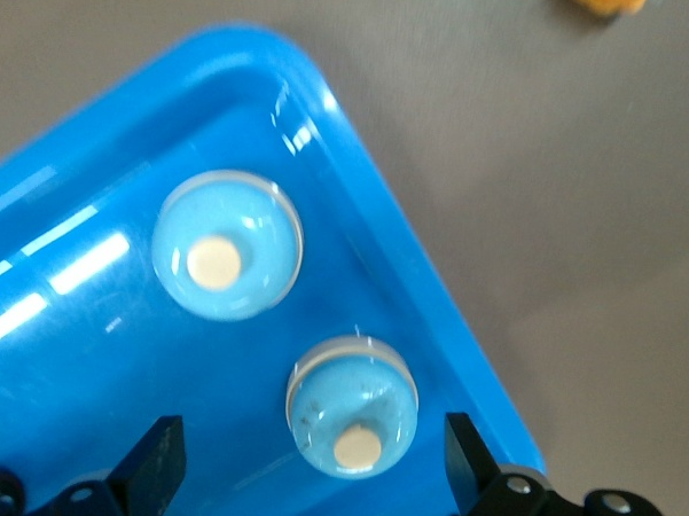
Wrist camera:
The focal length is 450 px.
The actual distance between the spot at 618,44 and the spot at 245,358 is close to 222 millimetres.
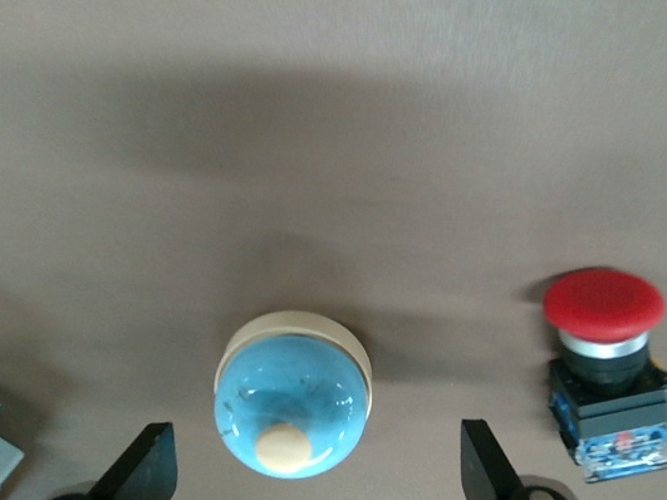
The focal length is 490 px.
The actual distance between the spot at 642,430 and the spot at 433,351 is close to 78 millimetres.
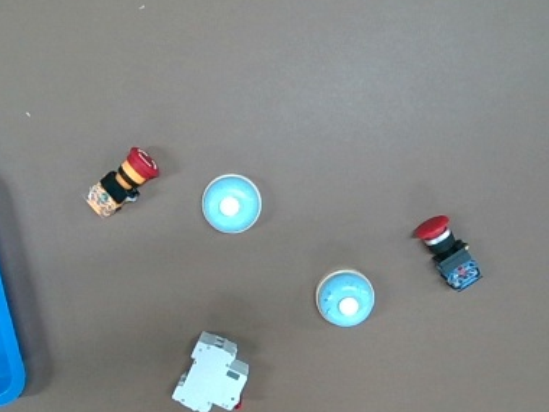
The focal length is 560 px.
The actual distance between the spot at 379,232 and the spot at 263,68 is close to 214 millimetres.
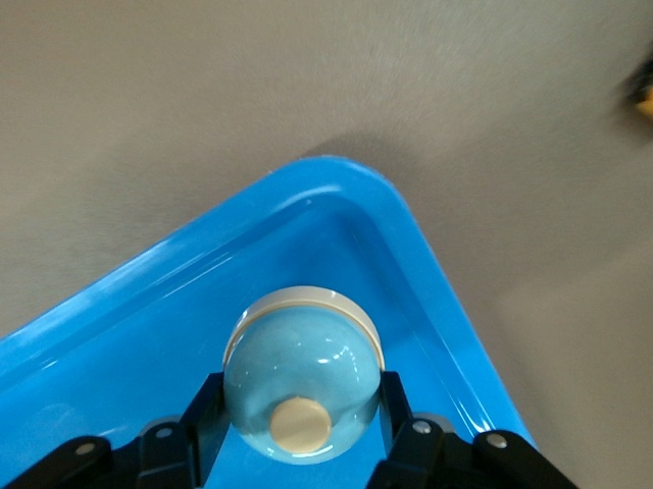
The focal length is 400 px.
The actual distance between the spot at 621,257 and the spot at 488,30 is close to 127 millimetres.
